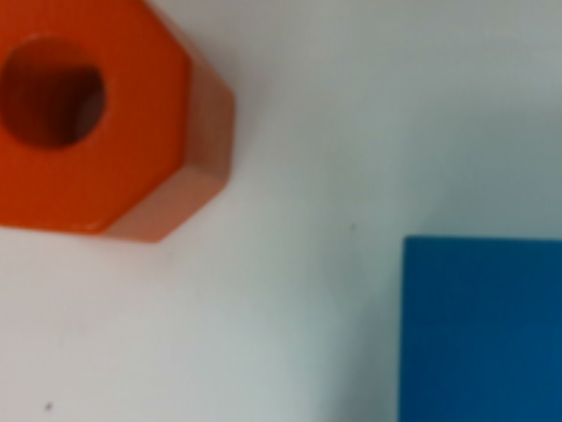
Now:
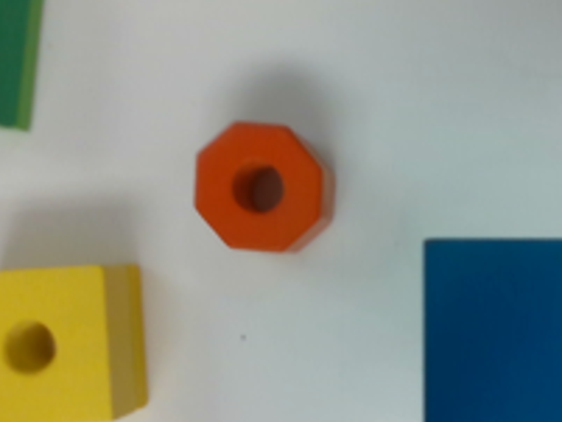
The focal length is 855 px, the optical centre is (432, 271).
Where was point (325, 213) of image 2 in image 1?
[201, 161]
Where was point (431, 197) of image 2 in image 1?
[417, 140]
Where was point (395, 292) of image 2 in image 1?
[346, 319]
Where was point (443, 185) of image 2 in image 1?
[438, 119]
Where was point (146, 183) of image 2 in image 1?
out of view
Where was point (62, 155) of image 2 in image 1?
out of view
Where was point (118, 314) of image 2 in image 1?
out of view
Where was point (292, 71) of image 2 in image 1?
out of view
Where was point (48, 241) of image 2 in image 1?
out of view
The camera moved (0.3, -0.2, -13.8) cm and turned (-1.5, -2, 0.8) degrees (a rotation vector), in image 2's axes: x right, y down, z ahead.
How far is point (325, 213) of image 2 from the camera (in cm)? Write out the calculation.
In image 1: (201, 161)
Lens distortion: small
Corrected for the turn = (201, 161) rotated by (1.5, 2, -0.8) degrees = (230, 142)
Disparity in x = 230 − 325 = -95 px
Pixels from centre = 230 − 432 = -202 px
Depth = (focal length × move right − pixels from centre × move ahead) / disparity = (855 × 0.3 − (-202) × (-13.8)) / (-95) = (256.5 − 2787.6) / (-95) = -2531.1 / (-95) = 26.6 cm
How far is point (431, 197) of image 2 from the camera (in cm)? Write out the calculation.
In image 1: (417, 140)
Lens distortion: small
Corrected for the turn = (417, 140) rotated by (1.5, 2, -0.8) degrees = (445, 117)
Disparity in y = 117 − 197 = -80 px
Pixels from centre = 117 − 271 = -154 px
Depth = (focal length × move down − pixels from centre × move ahead) / disparity = (855 × (-0.2) − (-154) × (-13.8)) / (-80) = (-171 − 2125.2) / (-80) = -2296.2 / (-80) = 28.7 cm
